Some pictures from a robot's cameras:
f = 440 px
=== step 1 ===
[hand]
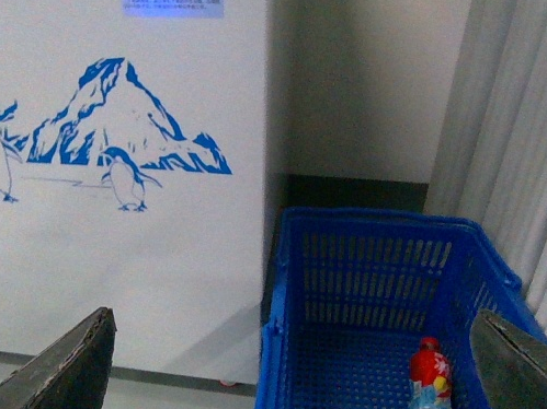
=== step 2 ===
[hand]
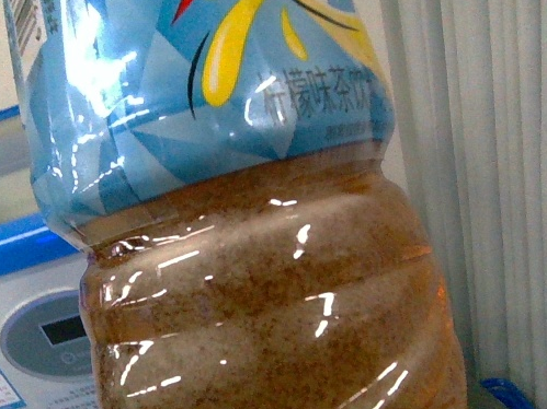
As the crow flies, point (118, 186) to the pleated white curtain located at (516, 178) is twenty-one inches.
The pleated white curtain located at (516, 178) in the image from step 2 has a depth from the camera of twenty inches.
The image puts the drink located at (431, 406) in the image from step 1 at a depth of twenty-five inches.
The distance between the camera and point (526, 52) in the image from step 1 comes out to twenty-four inches.
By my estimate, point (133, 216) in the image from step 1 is twenty-two inches from the camera.
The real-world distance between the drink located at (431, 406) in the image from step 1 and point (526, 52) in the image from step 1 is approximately twenty inches.
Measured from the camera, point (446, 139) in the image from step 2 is twenty-five inches away.
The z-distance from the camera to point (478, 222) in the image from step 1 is twenty-nine inches.
